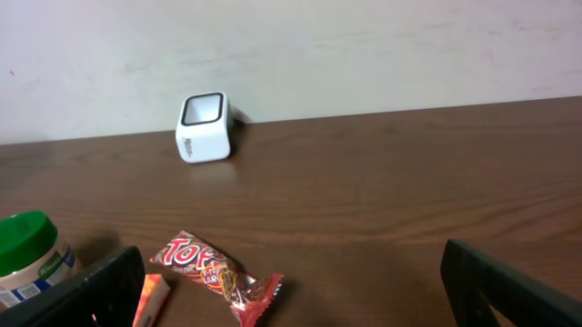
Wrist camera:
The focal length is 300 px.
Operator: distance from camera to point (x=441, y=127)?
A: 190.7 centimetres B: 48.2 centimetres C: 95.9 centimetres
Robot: B: 48.2 centimetres
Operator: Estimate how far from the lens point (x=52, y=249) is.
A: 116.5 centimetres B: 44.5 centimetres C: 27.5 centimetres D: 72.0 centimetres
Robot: C: 27.5 centimetres
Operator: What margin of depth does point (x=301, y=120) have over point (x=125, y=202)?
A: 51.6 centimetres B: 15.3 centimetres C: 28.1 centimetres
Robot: B: 15.3 centimetres
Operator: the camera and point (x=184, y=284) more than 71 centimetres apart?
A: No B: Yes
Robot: A: No
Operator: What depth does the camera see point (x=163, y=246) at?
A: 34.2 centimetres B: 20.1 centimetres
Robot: A: 34.2 centimetres
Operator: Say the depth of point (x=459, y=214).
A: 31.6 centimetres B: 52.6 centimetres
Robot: A: 31.6 centimetres
